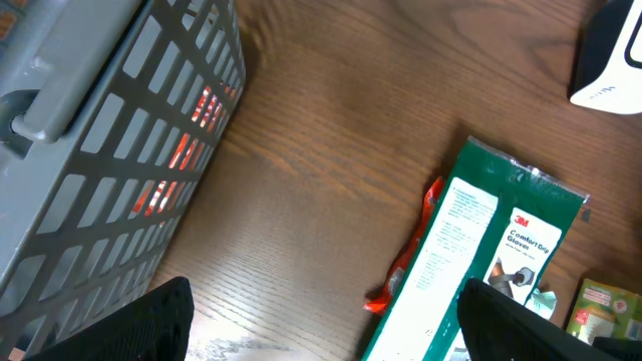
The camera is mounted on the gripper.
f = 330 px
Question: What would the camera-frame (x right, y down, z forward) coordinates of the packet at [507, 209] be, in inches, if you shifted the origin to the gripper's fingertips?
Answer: [7.4, -0.2, 9.2]

